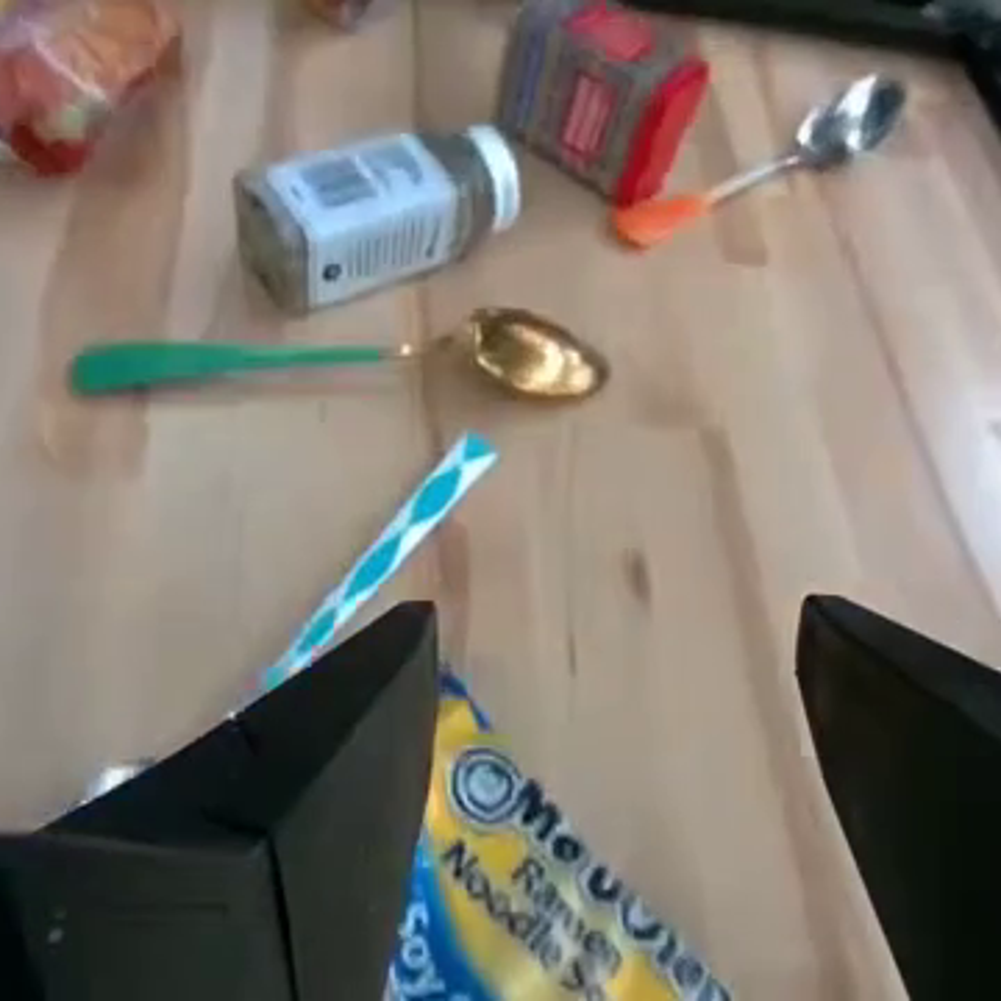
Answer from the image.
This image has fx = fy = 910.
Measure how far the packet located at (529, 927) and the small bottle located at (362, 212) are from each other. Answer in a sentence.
The packet located at (529, 927) and the small bottle located at (362, 212) sit about 9.8 inches from each other.
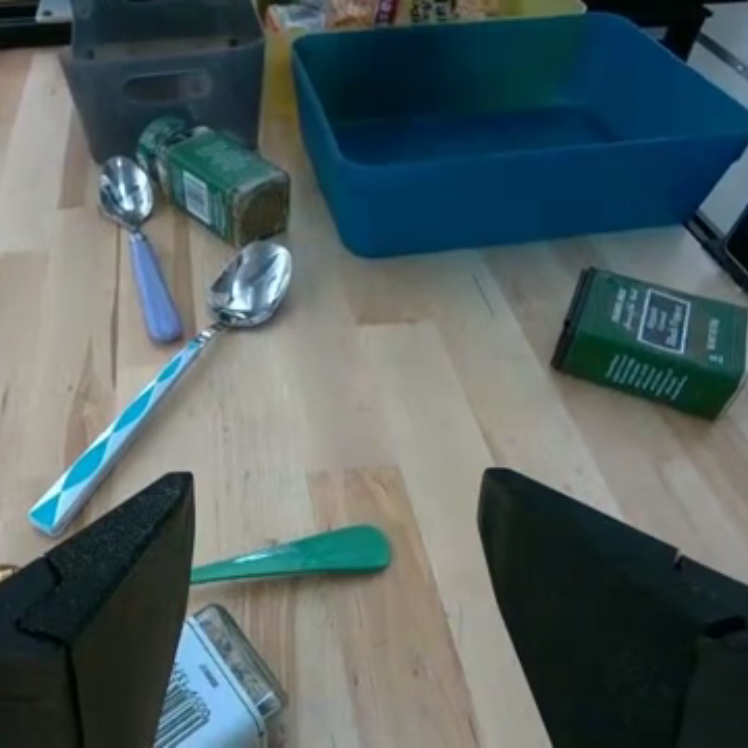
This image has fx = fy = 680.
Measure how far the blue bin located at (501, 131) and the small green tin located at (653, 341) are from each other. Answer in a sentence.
The blue bin located at (501, 131) and the small green tin located at (653, 341) sit about 10.4 inches from each other.
